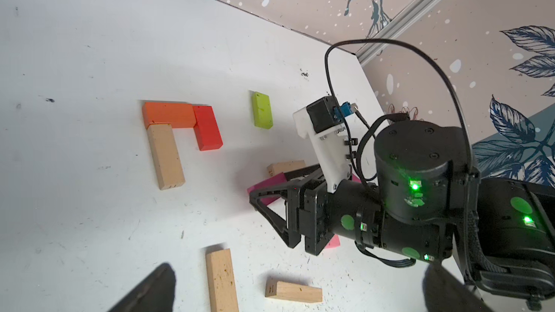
The lime-green block at (260,100) is how far from the camera in cm?
45.5 centimetres
How far is the red block at (209,140) from the end of the gripper fingers in cm?
28.6 centimetres
I need the approach-axis distance from the fingertips to the orange block at (174,114). [cm]
24.6 centimetres
How far is the lime-green block at (260,100) displaced sideways from the gripper fingers in cm?
left by 6.6 centimetres
